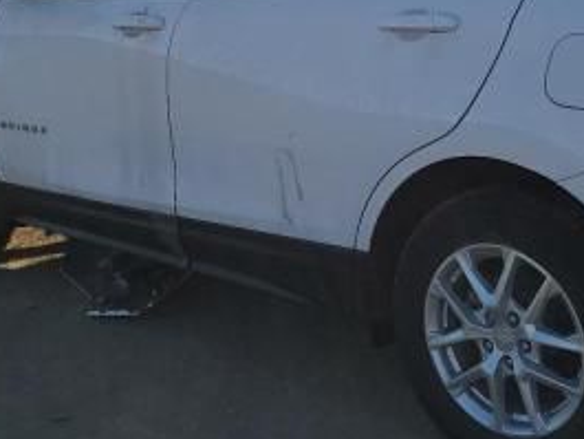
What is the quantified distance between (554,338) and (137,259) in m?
2.30

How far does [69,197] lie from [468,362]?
1.90 meters

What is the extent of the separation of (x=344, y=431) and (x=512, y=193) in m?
1.07

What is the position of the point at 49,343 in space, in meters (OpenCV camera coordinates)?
(-0.91, 0.46, 4.48)

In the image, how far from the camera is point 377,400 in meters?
3.81

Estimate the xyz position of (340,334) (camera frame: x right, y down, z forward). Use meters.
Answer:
(0.19, 0.44, 4.39)

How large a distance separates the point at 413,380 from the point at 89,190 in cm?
160

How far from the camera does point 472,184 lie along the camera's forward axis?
311cm

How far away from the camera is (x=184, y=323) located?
461 centimetres

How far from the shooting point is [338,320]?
4.53 meters

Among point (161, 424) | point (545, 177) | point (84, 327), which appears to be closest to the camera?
point (545, 177)

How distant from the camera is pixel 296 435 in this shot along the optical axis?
11.9ft

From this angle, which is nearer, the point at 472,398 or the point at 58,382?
the point at 472,398

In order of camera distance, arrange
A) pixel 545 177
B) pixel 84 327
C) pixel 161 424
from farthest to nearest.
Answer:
pixel 84 327 → pixel 161 424 → pixel 545 177

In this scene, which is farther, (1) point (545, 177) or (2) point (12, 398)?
(2) point (12, 398)

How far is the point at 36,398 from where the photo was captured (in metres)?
4.01

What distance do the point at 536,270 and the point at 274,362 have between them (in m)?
1.41

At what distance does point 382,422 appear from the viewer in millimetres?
3661

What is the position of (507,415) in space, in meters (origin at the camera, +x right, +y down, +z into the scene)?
(0.62, 0.56, 3.22)

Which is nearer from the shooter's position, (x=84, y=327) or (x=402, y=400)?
(x=402, y=400)

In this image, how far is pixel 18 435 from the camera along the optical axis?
148 inches

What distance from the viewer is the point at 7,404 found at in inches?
157

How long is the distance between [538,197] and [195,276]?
2414mm
